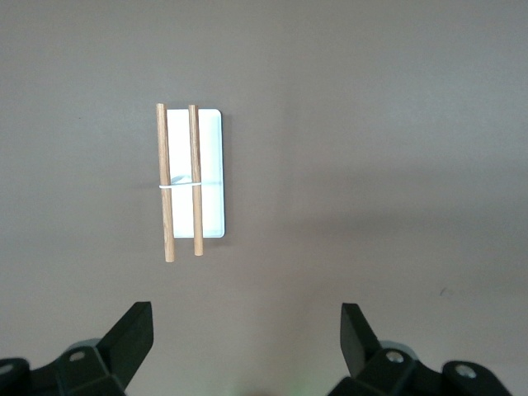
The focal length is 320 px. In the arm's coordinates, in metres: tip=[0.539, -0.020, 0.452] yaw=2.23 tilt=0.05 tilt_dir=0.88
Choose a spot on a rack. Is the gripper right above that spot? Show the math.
Rack: at (194, 176)
Spot straight below the gripper: (258, 200)
Gap right in the picture ≈ -0.101 m
Gap up in the picture ≈ 0.054 m
Picture right, in the arm's axes = (cos(yaw), sin(yaw)) = (cos(2.23), sin(2.23)) = (-0.612, 0.790)
Picture up, in the arm's axes = (-sin(yaw), cos(yaw)) = (-0.790, -0.612)
Move = gap right · picture right + gap up · picture up = -0.101 · (-0.612, 0.790) + 0.054 · (-0.790, -0.612) = (0.019, -0.113) m
New position = tip + move = (0.539, -0.020) + (0.019, -0.113) = (0.558, -0.133) m
Distance to move = √(0.019² + (-0.113)²) = 0.115 m
Lined up (within 0.02 m)? 0.115 ≥ 0.02, so no
